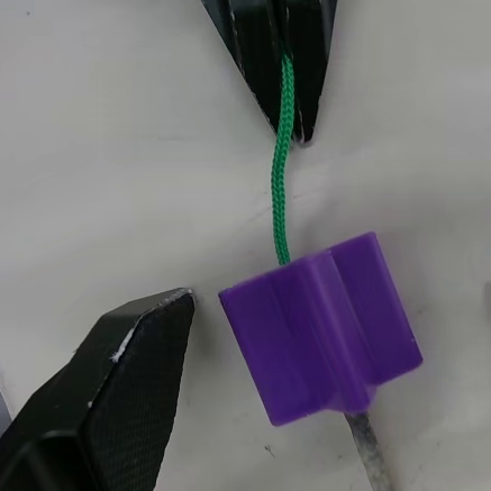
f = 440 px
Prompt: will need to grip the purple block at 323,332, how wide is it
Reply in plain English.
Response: Roughly 3.2 cm.

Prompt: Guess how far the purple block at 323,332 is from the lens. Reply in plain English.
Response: About 8.2 cm from the camera.

